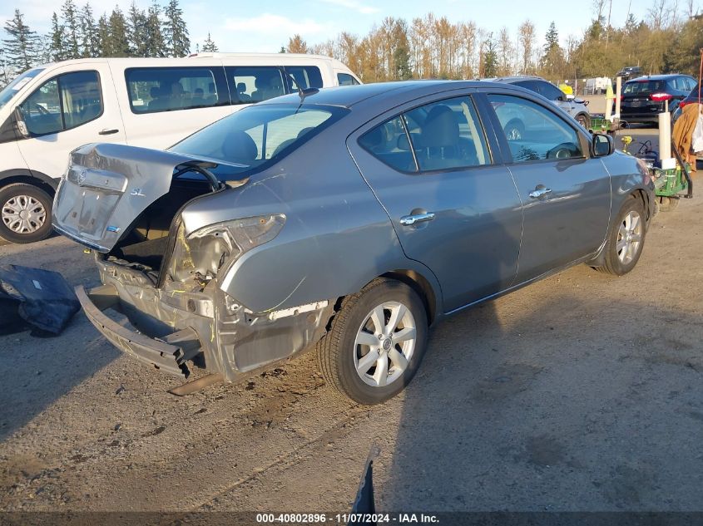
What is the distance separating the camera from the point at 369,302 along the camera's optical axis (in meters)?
3.31

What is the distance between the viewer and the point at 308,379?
3.94 meters

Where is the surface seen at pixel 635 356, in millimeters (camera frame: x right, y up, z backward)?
(1908, -627, -4008)

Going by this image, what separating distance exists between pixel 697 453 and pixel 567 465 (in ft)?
2.15

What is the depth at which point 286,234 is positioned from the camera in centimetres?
288

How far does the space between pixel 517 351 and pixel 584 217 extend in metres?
1.27

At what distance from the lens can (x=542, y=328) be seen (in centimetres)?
452

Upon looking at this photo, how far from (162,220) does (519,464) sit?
8.08ft

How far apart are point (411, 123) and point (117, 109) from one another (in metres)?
6.16

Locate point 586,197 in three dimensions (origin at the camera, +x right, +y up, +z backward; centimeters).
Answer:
(182, 51, -462)

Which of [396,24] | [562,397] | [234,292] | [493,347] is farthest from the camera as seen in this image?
[396,24]

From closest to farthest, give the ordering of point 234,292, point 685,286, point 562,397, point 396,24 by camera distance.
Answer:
point 234,292 → point 562,397 → point 685,286 → point 396,24

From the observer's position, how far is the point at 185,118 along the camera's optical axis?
918 centimetres

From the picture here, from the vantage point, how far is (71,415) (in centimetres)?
363

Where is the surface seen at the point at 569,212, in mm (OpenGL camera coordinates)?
(1639, 382, -4480)

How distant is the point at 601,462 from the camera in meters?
2.94

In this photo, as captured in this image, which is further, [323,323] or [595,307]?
[595,307]

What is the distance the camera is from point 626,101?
752 inches

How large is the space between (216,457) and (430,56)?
4937 cm

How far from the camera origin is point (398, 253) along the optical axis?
338 centimetres

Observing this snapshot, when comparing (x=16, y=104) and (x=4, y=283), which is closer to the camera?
(x=4, y=283)

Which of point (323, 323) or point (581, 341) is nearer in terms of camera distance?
point (323, 323)

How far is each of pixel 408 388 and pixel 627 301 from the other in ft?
7.65
